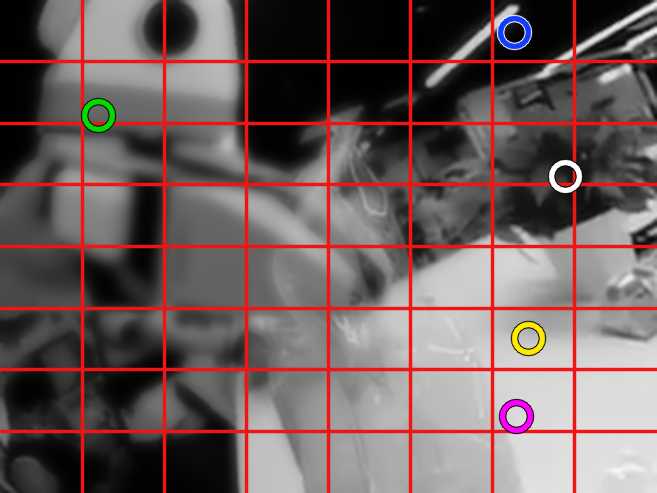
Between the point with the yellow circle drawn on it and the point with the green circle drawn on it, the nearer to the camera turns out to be the point with the green circle drawn on it.
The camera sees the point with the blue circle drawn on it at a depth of 202.2 in.
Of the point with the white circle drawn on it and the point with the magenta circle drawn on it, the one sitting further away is the point with the white circle drawn on it.
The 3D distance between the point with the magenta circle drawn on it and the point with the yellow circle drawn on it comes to 9.7 in.
